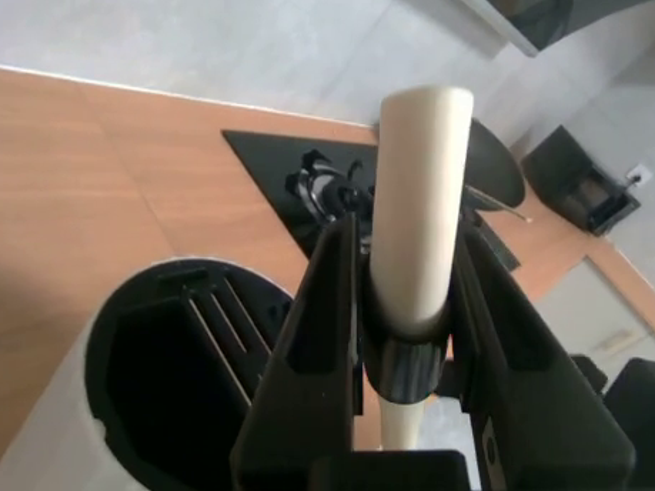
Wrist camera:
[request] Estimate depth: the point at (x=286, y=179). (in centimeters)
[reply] Approximately 74.1cm.
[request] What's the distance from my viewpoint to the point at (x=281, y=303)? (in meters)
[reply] Approximately 0.266m.
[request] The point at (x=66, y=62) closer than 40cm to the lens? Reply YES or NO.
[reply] NO
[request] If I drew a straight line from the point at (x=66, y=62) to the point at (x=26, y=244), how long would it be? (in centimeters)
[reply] That's roughly 28.4cm.
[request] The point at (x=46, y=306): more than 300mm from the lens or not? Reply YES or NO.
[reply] YES
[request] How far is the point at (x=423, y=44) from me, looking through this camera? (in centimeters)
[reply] The depth is 90.5cm.
